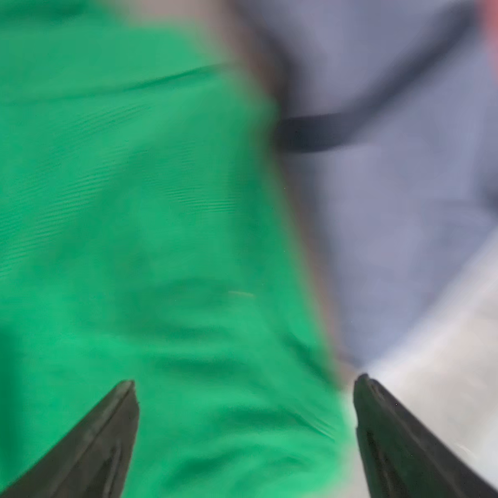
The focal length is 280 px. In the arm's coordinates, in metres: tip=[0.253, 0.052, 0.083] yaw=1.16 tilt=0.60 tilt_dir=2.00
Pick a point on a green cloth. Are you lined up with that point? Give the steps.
Green cloth: at (64, 247)
Where the gripper would land if it went straight down: (189, 339)
Offset right in the image ≈ -0.057 m
Offset up in the image ≈ 0.048 m
Image right, in the arm's axes = (cos(yaw), sin(yaw)) = (cos(1.16), sin(1.16)) = (0.399, 0.917)
Image up, in the arm's axes = (-sin(yaw), cos(yaw)) = (-0.917, 0.399)
Move = offset right · image right + offset up · image up = -0.057 · (0.399, 0.917) + 0.048 · (-0.917, 0.399) = (-0.067, -0.033) m
Target = tip + move = (0.253, 0.052) + (-0.067, -0.033) = (0.186, 0.019) m
Length of the move = √((-0.067)² + (-0.033)²) = 0.075 m
Lined up (within 0.02 m)? 0.075 ≥ 0.02, so no
